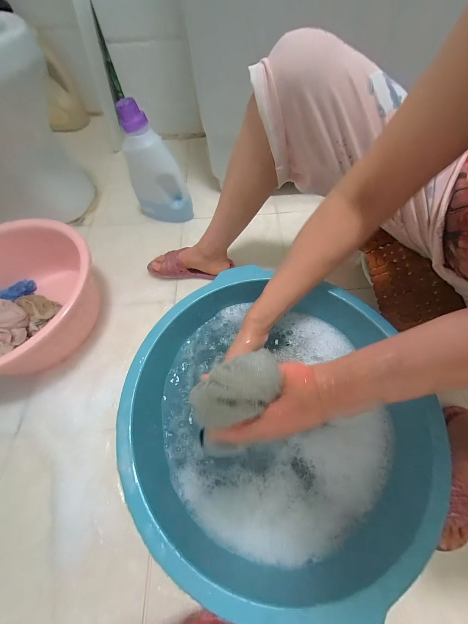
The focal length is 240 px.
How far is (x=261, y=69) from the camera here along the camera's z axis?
0.298 meters

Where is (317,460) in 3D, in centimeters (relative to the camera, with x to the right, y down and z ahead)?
(11.6, 20.6, 32.7)

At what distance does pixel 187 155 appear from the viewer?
2.895ft

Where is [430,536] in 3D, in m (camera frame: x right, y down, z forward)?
(0.192, 0.219, 0.230)

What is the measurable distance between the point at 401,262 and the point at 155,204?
2.137ft

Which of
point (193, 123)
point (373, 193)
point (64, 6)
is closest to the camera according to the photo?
point (373, 193)

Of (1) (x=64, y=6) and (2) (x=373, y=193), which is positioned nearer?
(2) (x=373, y=193)

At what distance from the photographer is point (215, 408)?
0.690 ft

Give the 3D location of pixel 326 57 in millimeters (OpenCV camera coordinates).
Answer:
(116, -319, 297)

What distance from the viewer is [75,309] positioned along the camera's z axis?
18.01 inches

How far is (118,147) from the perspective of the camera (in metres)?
0.970

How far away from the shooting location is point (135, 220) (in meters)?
0.772

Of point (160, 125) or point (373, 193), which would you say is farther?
point (160, 125)

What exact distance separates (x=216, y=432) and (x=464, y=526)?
452 millimetres

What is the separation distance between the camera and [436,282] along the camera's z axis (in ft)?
1.437

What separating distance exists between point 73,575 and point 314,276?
585 millimetres

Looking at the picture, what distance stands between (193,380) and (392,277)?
0.419 metres

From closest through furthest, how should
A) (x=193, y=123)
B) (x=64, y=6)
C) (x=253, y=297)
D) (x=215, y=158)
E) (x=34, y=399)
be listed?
(x=253, y=297) → (x=34, y=399) → (x=215, y=158) → (x=64, y=6) → (x=193, y=123)

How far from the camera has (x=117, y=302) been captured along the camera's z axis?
0.623 meters

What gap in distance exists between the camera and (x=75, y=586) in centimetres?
36.1

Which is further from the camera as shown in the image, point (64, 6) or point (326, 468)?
point (64, 6)

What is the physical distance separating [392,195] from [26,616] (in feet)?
2.427

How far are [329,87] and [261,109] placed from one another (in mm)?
87
